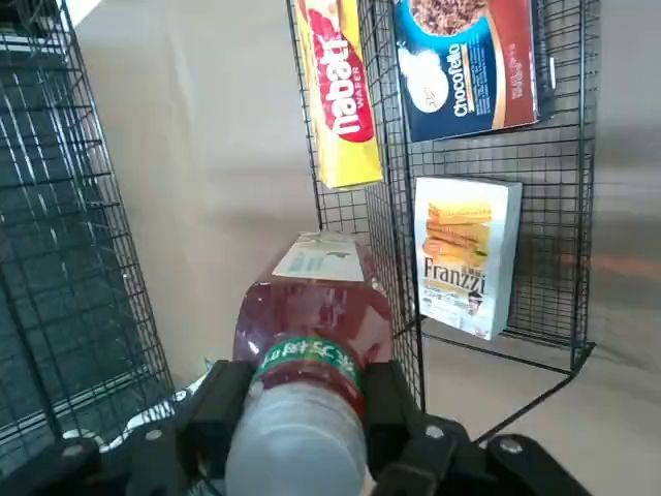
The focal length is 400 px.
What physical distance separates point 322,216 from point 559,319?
33.5cm

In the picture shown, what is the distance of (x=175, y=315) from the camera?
119.0 cm

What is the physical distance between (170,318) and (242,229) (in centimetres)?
60.1

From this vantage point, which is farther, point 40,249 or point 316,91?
point 40,249

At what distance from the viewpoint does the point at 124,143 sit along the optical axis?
109.6 centimetres

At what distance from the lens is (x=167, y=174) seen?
3.122 ft

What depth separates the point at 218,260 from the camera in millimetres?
892

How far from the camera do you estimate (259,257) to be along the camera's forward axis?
30.06 inches

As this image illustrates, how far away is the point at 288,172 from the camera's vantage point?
0.636 metres

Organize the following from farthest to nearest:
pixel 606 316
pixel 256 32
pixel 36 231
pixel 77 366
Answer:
pixel 77 366 → pixel 36 231 → pixel 256 32 → pixel 606 316

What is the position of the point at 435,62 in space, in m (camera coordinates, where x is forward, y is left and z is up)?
(0.349, -0.089, 0.167)

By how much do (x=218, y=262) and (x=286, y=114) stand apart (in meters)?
0.419

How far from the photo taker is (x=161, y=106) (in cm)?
88.3

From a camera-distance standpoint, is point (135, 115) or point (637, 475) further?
point (135, 115)

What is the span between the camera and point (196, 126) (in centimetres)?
79.6

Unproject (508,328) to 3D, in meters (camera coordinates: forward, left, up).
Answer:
(0.436, -0.192, -0.083)

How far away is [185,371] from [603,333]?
1191 mm

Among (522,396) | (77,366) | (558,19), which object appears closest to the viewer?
(558,19)

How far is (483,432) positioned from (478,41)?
44.4 centimetres

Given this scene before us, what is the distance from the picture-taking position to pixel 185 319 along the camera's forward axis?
1135mm

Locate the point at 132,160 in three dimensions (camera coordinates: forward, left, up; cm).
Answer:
(108.9, 55.1, 25.1)

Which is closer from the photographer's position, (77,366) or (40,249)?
(40,249)

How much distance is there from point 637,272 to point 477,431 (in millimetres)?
281
